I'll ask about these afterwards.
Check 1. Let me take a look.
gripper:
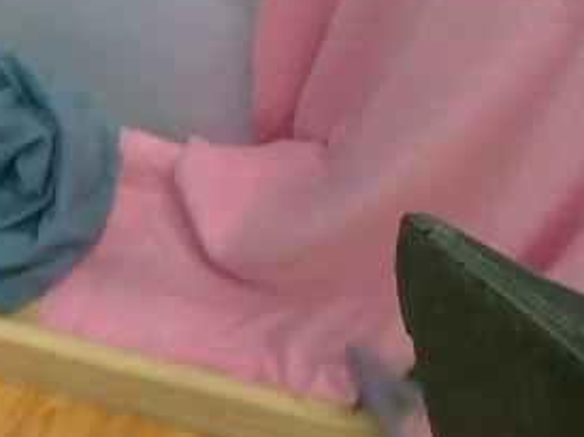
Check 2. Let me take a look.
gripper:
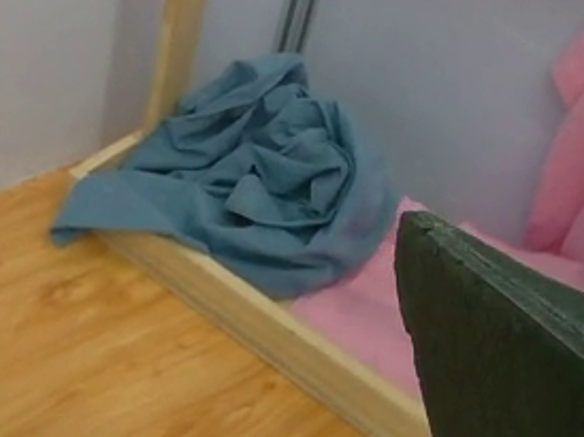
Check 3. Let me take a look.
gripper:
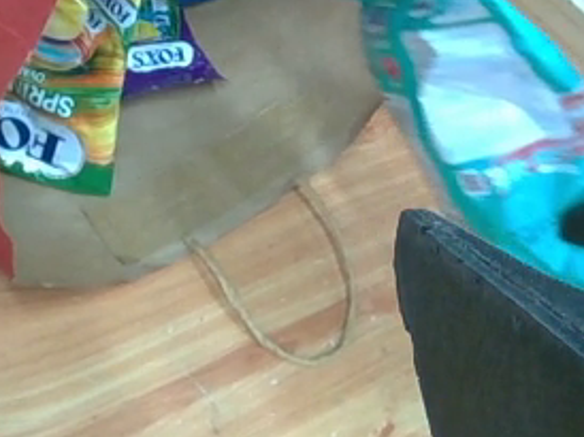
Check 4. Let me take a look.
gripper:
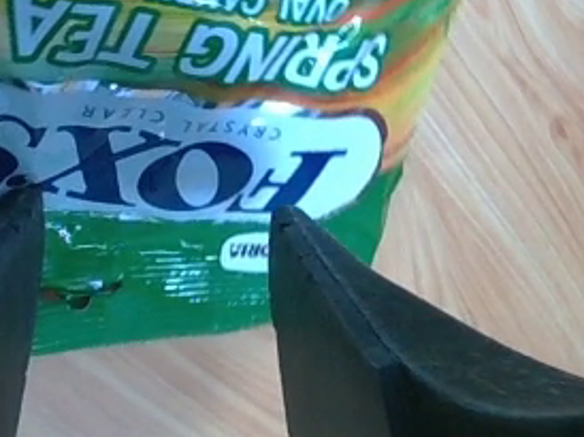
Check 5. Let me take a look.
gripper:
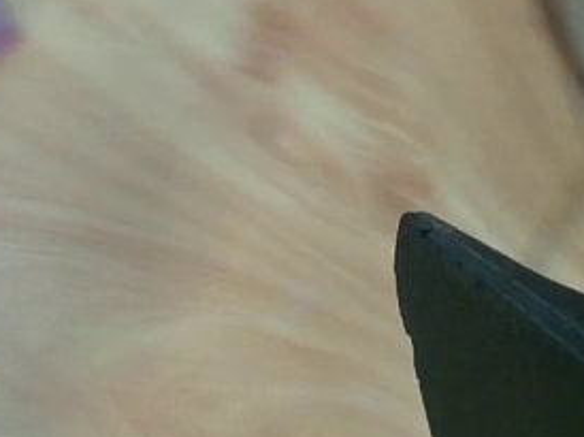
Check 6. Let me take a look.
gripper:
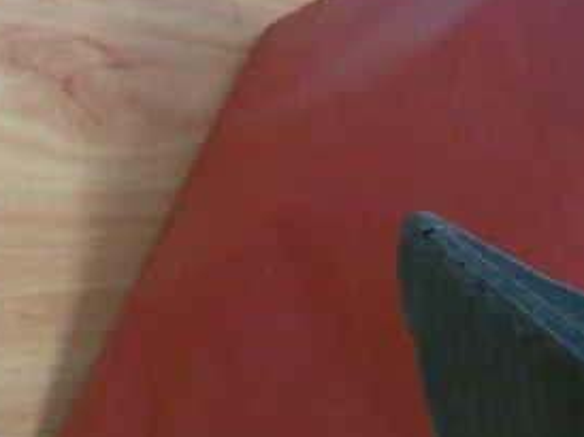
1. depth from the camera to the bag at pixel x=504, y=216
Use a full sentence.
From the lens, the bag at pixel x=504, y=216 is about 25.6 cm away.
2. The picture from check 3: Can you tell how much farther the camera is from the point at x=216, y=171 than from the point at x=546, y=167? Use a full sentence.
The depth gap between the point at x=546, y=167 and the farther point at x=216, y=171 is 13.9 cm.
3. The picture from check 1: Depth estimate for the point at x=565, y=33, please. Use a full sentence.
Relative to the camera, the point at x=565, y=33 sits at a depth of 39.5 cm.
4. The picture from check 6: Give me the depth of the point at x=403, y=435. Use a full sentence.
Seen from the camera, the point at x=403, y=435 lies at a depth of 23.5 cm.
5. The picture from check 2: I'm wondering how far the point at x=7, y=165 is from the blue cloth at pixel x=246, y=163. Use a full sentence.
A string stretched from the blue cloth at pixel x=246, y=163 to the point at x=7, y=165 would measure 24.5 cm.
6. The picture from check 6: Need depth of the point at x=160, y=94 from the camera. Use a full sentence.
The scene depth at the point at x=160, y=94 is 43.6 cm.
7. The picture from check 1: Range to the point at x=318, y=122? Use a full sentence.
The z-distance from the camera to the point at x=318, y=122 is 70.3 cm.
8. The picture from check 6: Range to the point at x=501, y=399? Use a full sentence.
The estimated depth of the point at x=501, y=399 from the camera is 11.2 cm.
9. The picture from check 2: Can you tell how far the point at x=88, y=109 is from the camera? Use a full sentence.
The scene depth at the point at x=88, y=109 is 86.3 cm.
